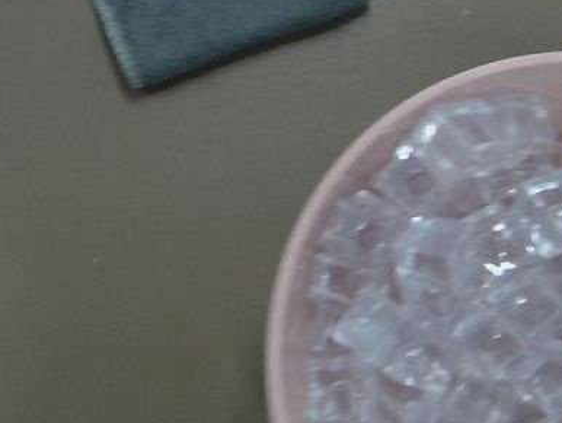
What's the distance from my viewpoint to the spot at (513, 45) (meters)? Roughly 0.324 m from the viewpoint.
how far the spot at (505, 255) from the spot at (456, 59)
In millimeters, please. Estimated: 106 mm.
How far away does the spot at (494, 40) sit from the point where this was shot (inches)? The depth is 12.8 in.
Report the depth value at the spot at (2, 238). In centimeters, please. I'd say 30.6 cm.
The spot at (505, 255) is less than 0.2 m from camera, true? no
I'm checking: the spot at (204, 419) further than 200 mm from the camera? yes
